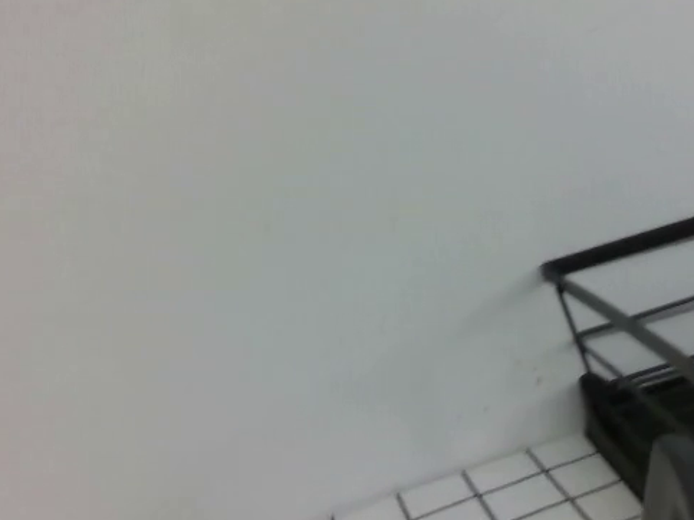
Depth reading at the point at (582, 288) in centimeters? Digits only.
56.4

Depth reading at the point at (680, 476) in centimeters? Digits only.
10.0

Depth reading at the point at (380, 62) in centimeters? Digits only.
52.6

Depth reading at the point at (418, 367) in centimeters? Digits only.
58.7

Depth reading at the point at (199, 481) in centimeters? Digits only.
57.9

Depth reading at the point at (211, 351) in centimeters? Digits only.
55.6

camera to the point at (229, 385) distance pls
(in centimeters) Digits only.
56.4

